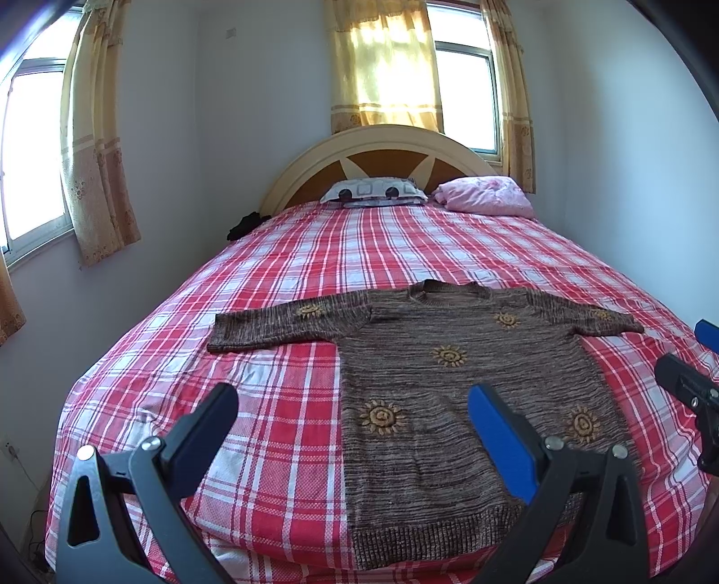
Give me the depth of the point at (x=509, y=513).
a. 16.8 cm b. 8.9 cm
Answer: a
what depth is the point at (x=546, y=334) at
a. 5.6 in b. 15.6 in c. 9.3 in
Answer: b
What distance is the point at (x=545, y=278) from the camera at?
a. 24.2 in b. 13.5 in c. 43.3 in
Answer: a
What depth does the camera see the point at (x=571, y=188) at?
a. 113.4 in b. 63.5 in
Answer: b
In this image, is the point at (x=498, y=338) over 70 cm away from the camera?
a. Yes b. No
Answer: b
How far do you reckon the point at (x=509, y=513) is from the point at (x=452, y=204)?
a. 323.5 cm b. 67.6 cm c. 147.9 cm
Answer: c
